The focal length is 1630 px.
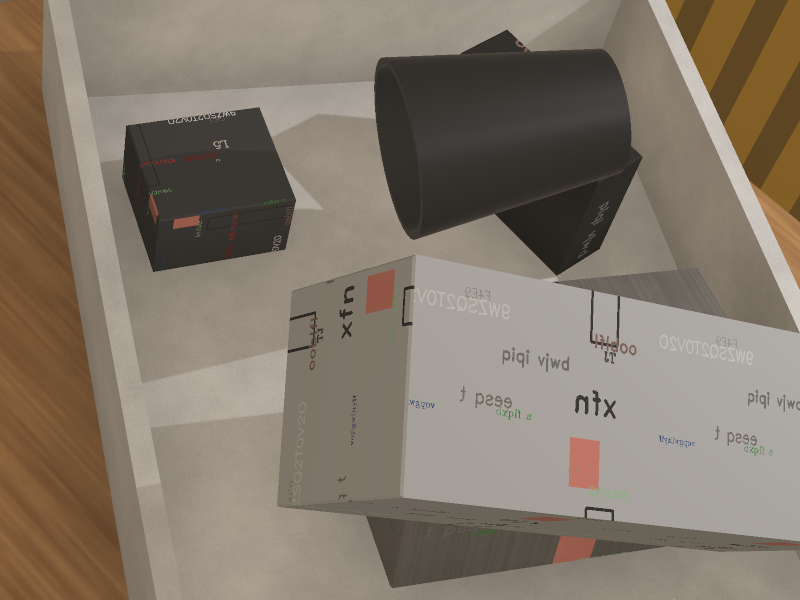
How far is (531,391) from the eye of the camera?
0.523 meters

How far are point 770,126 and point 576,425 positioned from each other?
0.580m

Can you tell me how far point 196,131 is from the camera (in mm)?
748

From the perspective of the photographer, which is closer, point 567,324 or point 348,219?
point 567,324

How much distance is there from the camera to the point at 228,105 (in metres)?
0.813

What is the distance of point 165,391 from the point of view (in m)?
0.710

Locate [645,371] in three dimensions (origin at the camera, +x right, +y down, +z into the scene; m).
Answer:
(0.083, 0.024, 0.551)

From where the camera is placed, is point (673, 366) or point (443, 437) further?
point (673, 366)

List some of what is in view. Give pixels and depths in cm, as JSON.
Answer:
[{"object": "box", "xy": [539, 410], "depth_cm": 52.4}]

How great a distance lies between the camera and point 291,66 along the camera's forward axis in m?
0.817

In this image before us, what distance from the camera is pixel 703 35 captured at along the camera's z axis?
1.062 meters

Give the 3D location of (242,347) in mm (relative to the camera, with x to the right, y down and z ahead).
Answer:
(-70, 21, 731)

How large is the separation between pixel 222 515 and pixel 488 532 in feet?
0.375

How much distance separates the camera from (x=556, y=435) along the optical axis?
0.526 meters

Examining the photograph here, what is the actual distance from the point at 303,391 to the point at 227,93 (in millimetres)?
304

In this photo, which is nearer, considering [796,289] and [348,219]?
[796,289]

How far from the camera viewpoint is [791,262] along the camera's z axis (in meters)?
0.827

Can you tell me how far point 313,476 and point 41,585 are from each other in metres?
0.171
